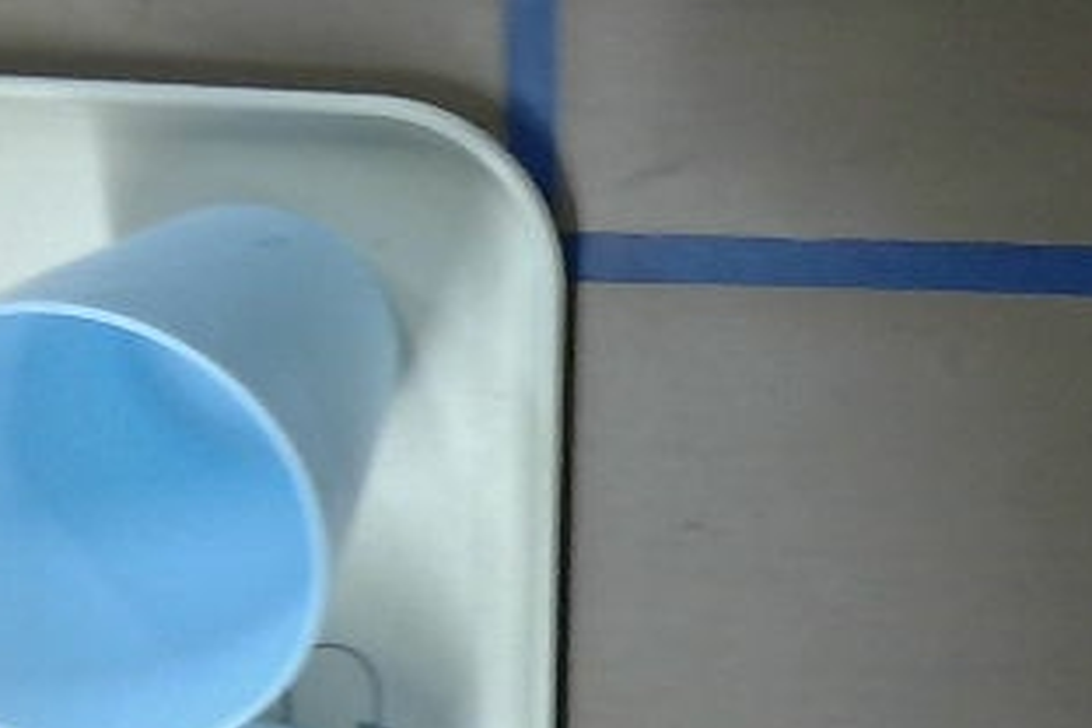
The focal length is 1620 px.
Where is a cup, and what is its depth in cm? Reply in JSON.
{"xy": [96, 477], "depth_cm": 28.6}
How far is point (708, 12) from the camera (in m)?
0.295
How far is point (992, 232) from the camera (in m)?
0.307
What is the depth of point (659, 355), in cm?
31.9
